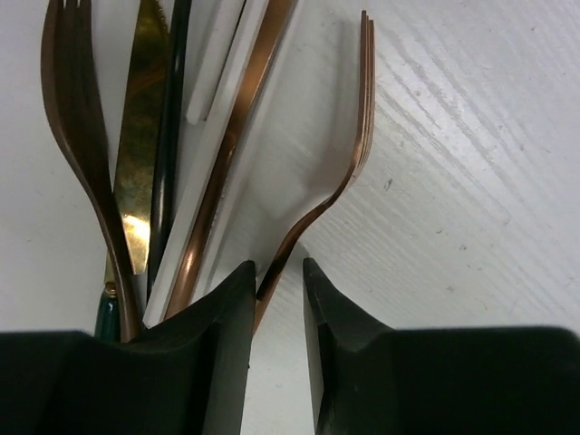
[INFO] the gold knife near x=145, y=109 z distance from camera: 5 in.
[INFO] the copper fork near x=360, y=149 vs the point at x=162, y=308 nearer: The copper fork near x=360, y=149.
[INFO] distance from the copper fork near x=360, y=149 to the point at x=560, y=288: 4 in.
[INFO] d(the point at x=117, y=40, the gold knife near x=145, y=109): 1 in.
[INFO] the point at x=134, y=264 depth estimate: 6 in.
[INFO] farther item, the point at x=46, y=399 vs the point at x=437, y=237: The point at x=437, y=237.
[INFO] the point at x=560, y=288 distance to camera: 6 in.
